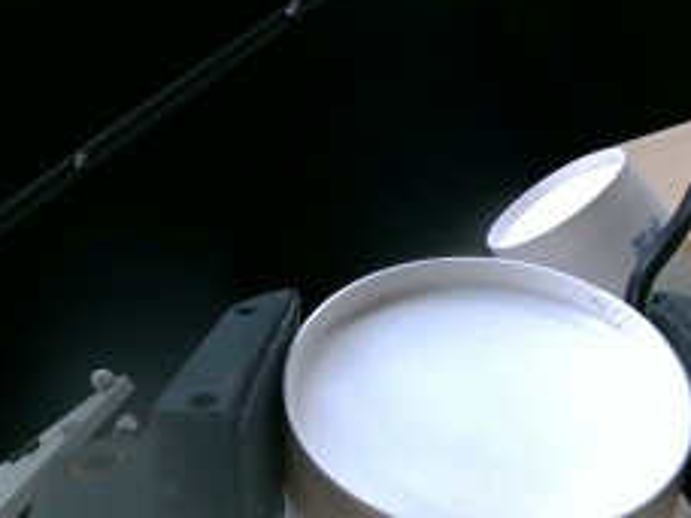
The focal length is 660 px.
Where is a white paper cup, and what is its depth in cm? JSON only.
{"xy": [492, 410], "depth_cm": 8.3}
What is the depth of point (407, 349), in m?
0.091
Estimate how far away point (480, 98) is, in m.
1.492
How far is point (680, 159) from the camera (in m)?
0.548
